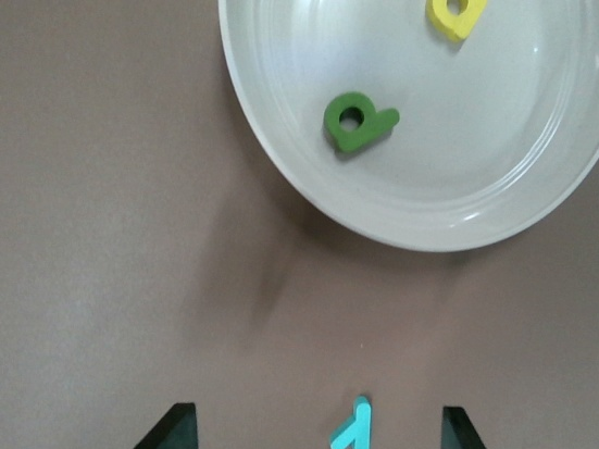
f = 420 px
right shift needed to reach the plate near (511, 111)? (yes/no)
yes
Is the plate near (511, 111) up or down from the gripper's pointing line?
up
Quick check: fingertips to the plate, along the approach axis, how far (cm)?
7.0 centimeters
